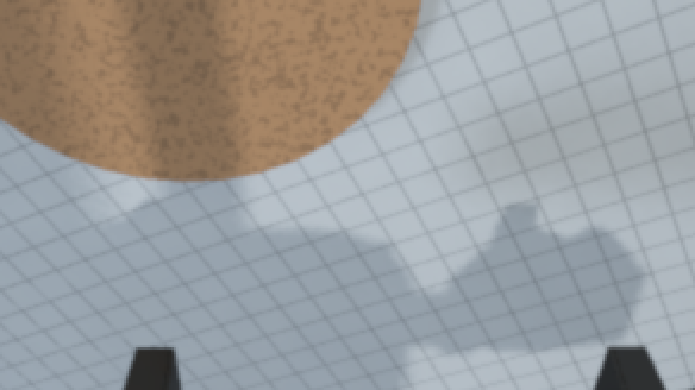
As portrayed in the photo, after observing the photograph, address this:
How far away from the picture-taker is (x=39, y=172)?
18.6 cm

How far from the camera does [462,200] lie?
190 mm

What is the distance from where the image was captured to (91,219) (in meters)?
0.195

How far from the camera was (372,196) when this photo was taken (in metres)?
0.190

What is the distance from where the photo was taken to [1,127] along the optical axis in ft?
0.583
